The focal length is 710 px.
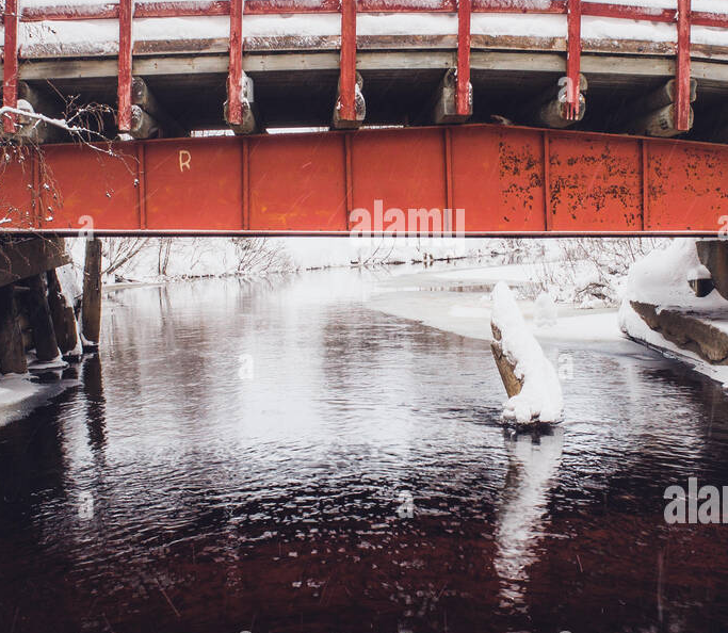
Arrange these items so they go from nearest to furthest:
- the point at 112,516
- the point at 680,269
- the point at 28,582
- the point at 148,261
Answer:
1. the point at 28,582
2. the point at 112,516
3. the point at 680,269
4. the point at 148,261

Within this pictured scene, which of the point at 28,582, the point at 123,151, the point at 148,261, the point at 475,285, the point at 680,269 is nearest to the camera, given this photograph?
the point at 28,582

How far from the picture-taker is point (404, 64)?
841 centimetres

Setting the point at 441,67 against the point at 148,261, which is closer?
the point at 441,67

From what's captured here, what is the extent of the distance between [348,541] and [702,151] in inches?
304

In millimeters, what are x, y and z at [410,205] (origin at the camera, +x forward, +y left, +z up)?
(9510, -656, 1527)

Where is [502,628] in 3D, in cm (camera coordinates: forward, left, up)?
(519, -102, -224)

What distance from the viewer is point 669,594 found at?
5.57 meters

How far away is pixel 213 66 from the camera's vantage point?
8.53m

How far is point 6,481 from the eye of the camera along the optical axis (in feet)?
29.0

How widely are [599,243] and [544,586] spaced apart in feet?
97.0

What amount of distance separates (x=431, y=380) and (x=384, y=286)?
128ft

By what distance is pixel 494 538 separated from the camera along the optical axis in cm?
675

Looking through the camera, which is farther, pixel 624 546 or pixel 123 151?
pixel 123 151

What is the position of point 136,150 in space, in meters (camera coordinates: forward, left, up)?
(9.68, 3.05, 2.26)

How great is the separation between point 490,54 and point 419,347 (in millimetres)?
11450

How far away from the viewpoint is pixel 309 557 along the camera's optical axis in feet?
21.4

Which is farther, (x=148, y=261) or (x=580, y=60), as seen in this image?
(x=148, y=261)

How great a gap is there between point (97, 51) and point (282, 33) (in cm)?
224

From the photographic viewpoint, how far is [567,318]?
26122mm

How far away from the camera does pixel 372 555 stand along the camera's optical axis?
6504 mm

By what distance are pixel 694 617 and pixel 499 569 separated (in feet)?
5.13

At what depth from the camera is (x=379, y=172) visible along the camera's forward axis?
9.56 m
